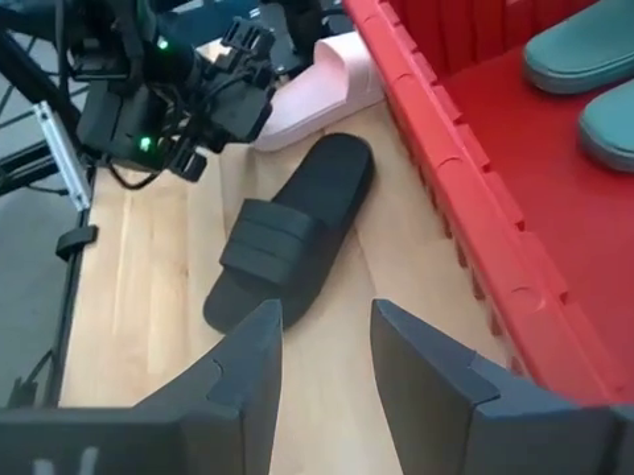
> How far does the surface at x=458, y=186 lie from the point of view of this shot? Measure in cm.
17.6 centimetres.
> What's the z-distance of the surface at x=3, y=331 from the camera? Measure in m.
1.764 metres.
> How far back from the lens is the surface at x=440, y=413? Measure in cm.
7.0 centimetres.
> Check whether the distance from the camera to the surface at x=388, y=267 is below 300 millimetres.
No.
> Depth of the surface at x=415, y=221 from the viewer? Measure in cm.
40.8 centimetres.
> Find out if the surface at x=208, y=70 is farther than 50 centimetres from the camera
No.
